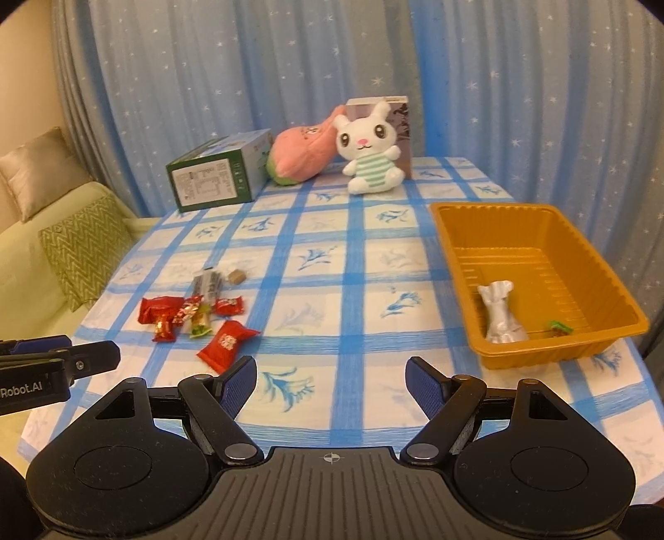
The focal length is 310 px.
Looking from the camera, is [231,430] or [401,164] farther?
[401,164]

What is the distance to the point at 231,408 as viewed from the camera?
95 mm

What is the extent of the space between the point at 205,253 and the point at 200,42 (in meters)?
0.811

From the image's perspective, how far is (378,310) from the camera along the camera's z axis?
0.365m

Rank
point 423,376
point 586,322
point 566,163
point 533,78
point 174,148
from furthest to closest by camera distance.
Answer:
point 174,148 → point 566,163 → point 533,78 → point 586,322 → point 423,376

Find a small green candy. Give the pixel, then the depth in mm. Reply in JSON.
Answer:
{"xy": [560, 327], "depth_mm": 273}

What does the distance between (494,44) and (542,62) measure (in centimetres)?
14.1

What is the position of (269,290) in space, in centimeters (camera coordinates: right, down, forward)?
(-8.6, 0.4, 42.0)

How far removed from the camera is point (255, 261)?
48.1cm

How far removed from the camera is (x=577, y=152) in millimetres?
637

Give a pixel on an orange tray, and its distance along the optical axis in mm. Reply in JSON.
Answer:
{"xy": [457, 233], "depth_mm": 429}

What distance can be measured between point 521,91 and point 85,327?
1.120 meters

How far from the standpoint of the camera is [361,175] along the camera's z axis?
594 millimetres

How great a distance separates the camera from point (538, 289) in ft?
1.146

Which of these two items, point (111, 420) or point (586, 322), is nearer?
point (111, 420)

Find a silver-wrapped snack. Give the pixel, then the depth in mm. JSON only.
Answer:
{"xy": [500, 314], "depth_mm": 294}

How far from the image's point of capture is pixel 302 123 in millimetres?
880

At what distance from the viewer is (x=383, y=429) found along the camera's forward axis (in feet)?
0.816

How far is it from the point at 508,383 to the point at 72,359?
35.2 centimetres

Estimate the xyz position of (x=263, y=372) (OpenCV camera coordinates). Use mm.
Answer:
(-71, 90, 313)
